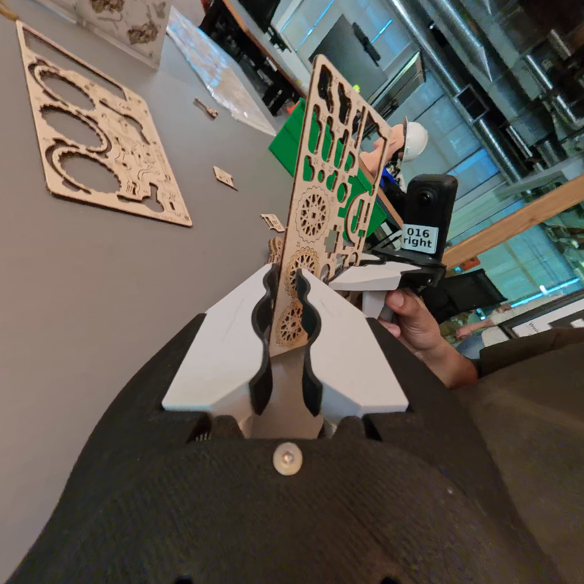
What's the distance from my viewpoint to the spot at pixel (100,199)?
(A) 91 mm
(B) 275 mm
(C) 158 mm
(C) 158 mm

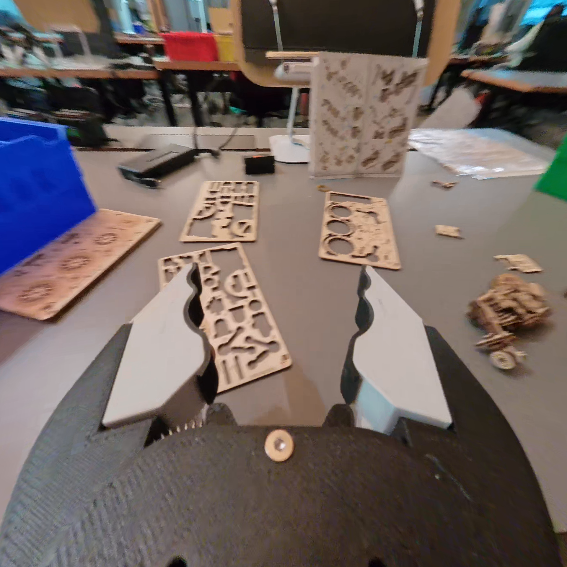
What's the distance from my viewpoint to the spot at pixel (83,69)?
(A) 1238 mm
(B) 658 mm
(A) 1238 mm

